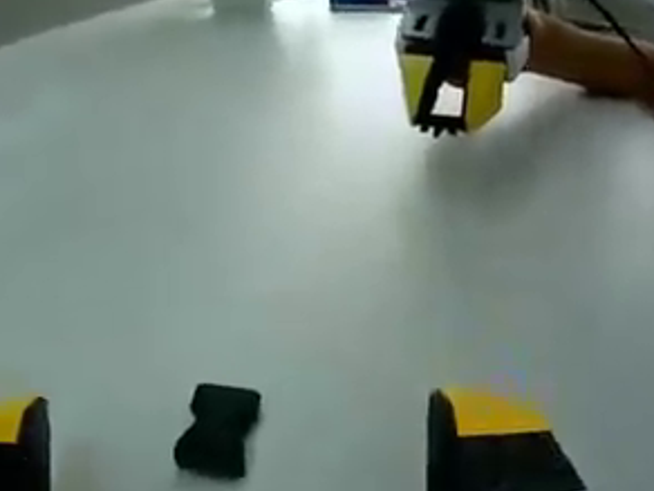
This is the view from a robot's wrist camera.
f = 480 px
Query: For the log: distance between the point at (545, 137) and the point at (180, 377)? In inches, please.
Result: 12.4
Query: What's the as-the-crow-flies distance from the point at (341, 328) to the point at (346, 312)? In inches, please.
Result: 0.3
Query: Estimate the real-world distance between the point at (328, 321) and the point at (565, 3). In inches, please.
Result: 93.8
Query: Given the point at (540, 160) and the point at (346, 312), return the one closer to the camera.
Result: point at (346, 312)
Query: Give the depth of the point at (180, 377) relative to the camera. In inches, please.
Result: 6.2
